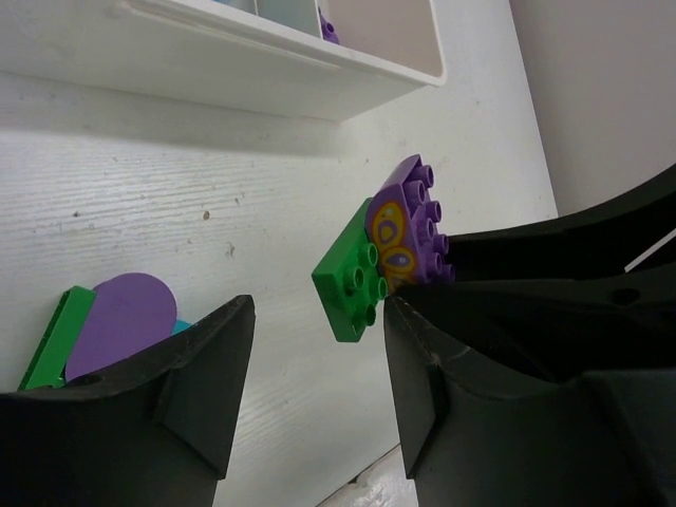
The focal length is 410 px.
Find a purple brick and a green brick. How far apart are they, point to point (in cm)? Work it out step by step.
Purple brick: at (402, 216), depth: about 15.4 cm
Green brick: at (351, 287), depth: about 14.4 cm
Offset in the image plane: about 3.3 cm
Depth offset = 15.4 - 14.4 = 1.0 cm
Straight-line distance = sqrt(offset in the image plane^2 + depth offset^2) = sqrt(3.3^2 + 1.0^2) = 3.4 cm
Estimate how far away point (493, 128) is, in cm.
53.3
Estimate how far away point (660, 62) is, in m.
0.547
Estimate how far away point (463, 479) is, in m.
0.069
